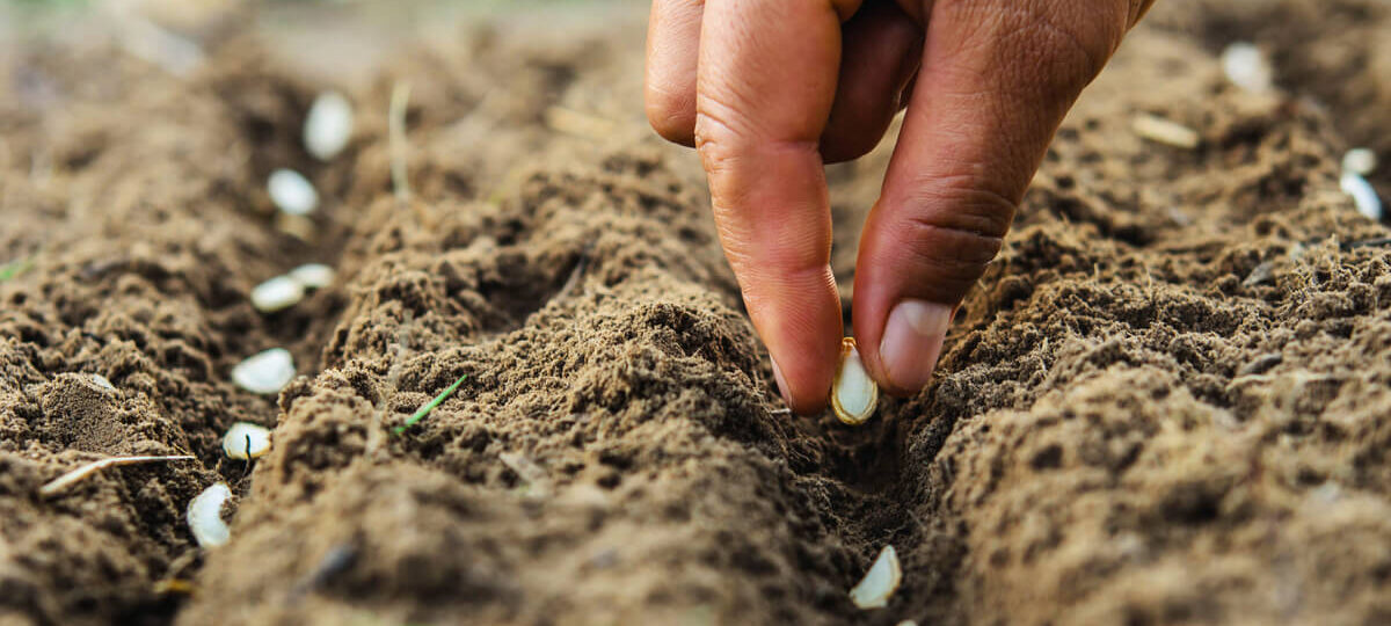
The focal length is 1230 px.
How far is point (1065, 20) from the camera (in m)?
0.190
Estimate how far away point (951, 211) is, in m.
0.193
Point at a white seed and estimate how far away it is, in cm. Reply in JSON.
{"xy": [853, 387], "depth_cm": 20.9}
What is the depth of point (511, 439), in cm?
18.5
